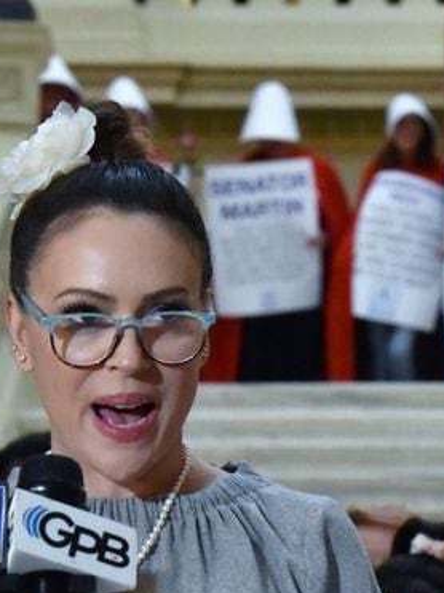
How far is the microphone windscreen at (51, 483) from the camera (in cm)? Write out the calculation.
Edges: (18, 472), (85, 495)
Actual span: about 7.1 cm
Span in the image = sqrt((85 - 18)^2 + (495 - 472)^2) = 71 px
Focal length: about 2940 px
Depth = focal length * actual span / span in the image = 2940 * 7.1 / 71 = 294.0 cm
